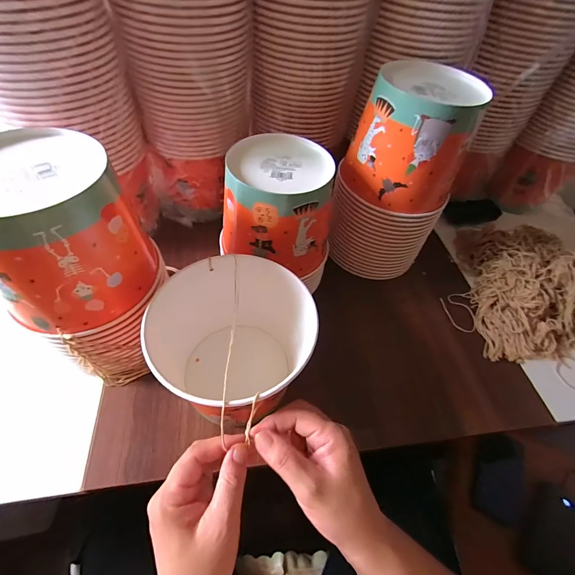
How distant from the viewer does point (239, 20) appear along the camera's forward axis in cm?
38.5

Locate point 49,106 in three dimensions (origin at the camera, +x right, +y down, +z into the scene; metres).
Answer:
(-0.261, -0.198, 0.337)

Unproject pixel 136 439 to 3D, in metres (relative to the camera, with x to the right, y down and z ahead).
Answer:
(-0.169, 0.169, 0.346)

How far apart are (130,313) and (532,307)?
0.553 m

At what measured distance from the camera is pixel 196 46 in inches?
13.84

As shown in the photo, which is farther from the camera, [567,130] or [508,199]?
[508,199]

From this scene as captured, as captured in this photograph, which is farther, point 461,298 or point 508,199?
point 508,199

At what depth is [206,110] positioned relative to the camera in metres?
0.405

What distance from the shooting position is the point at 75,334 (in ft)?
0.999

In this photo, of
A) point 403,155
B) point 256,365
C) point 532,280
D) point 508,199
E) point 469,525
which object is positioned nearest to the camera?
point 403,155

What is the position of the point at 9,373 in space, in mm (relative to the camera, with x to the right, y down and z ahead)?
(-452, 140, 501)

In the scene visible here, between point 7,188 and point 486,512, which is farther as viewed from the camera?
point 486,512

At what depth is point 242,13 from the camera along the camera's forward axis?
38.3 centimetres

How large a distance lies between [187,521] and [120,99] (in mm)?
454

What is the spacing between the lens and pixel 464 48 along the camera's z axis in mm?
408

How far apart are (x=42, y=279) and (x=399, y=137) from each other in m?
0.392

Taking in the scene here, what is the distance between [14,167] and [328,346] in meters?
0.413

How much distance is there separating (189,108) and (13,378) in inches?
19.96

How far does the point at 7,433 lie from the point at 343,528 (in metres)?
0.524

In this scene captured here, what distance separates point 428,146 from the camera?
35.9 cm

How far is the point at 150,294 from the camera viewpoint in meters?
0.349

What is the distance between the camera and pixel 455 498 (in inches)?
24.89

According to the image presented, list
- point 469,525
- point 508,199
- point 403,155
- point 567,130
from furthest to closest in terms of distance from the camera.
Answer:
point 508,199
point 469,525
point 567,130
point 403,155
